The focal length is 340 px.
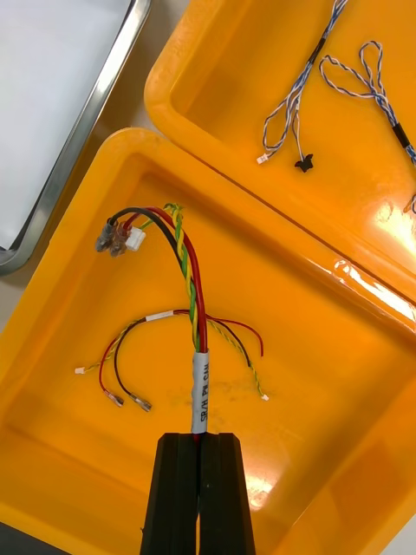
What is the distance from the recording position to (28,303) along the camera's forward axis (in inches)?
8.86

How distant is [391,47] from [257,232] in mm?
180

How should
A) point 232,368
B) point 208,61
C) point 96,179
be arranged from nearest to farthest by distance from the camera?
point 96,179
point 208,61
point 232,368

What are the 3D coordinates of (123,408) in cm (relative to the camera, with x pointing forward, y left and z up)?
(31.4, 7.1, -12.0)

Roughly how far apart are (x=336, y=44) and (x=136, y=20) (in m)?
0.148

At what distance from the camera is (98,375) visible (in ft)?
1.006

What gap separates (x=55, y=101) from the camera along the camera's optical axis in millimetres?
258

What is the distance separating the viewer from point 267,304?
0.295 meters

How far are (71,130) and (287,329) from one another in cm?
23.9

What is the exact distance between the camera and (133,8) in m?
0.228

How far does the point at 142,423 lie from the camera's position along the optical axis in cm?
31.8

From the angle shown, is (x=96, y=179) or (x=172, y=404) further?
(x=172, y=404)

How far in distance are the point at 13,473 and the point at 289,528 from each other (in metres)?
0.272

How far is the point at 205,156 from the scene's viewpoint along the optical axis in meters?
0.208

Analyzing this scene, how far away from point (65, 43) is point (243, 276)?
0.223 metres

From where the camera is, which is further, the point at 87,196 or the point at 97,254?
the point at 97,254

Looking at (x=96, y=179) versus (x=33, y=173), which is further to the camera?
(x=33, y=173)

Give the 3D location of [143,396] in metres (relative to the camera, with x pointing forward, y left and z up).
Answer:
(0.312, 0.052, -0.109)

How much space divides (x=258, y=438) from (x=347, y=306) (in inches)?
5.89

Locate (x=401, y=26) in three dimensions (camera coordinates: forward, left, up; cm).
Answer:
(25.2, -14.9, 18.6)

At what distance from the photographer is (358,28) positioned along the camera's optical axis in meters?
0.251

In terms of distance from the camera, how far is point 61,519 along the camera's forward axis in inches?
10.84

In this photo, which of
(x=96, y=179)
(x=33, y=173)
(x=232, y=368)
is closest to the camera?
(x=96, y=179)
